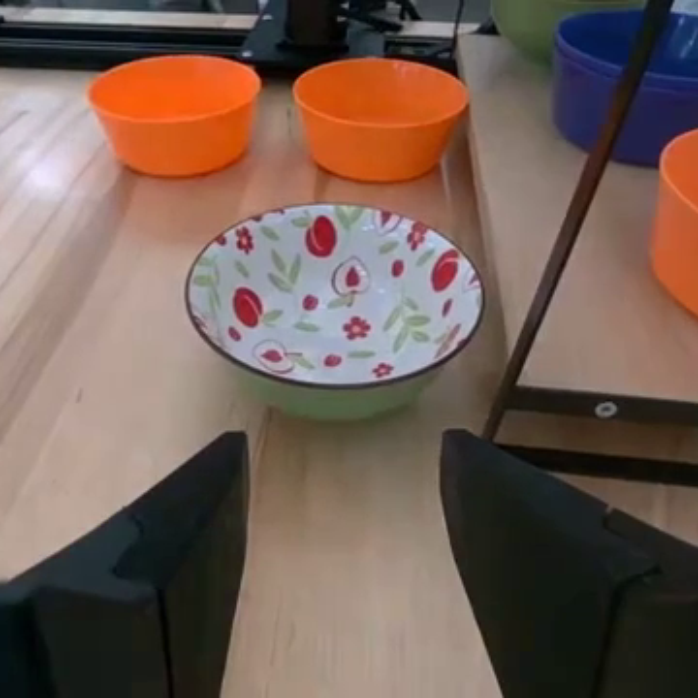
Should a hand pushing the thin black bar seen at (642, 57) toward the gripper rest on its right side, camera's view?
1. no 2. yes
2

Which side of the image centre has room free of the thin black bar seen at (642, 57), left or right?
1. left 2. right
1

